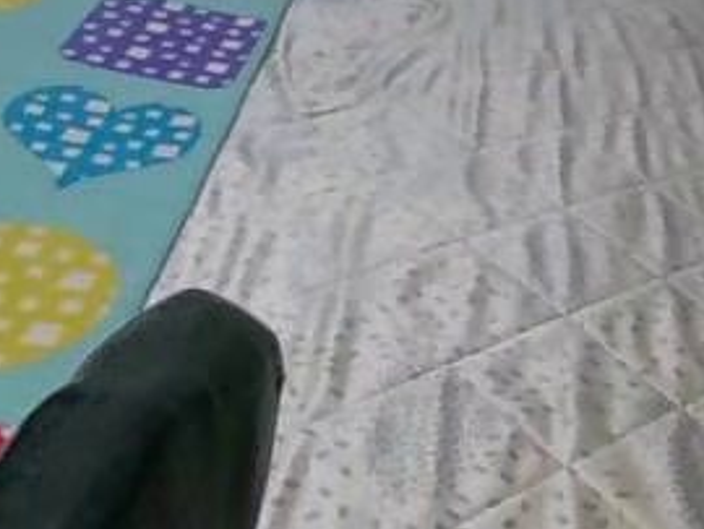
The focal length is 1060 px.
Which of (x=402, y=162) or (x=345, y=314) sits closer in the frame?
(x=345, y=314)

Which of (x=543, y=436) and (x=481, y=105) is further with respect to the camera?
(x=481, y=105)

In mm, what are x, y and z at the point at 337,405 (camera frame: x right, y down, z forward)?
(-6, 76, 579)

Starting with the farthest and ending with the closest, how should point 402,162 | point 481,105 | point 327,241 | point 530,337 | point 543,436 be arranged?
point 481,105 > point 402,162 > point 327,241 > point 530,337 > point 543,436

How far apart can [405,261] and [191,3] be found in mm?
379

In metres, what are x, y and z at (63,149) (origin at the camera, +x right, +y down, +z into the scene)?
(-0.186, -0.075, 0.754)

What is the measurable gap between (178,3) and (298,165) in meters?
0.255

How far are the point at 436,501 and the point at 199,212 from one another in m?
0.276

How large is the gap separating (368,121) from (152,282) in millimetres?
261

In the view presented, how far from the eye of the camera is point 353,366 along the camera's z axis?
606 millimetres

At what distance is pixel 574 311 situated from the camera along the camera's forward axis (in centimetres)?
67.2

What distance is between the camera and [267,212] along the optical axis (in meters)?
0.724

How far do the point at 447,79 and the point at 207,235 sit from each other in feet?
1.027

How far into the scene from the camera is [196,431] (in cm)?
7.9

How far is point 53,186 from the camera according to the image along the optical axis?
719 millimetres

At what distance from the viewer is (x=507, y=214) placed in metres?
0.755

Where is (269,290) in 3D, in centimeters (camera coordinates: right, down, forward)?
(-4.7, 1.6, 65.6)

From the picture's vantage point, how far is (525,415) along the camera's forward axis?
58.8 centimetres

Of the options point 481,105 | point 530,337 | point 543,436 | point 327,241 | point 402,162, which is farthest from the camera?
point 481,105

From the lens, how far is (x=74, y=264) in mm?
654

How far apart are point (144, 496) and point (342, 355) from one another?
544 mm

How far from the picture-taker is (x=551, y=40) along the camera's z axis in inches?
39.93
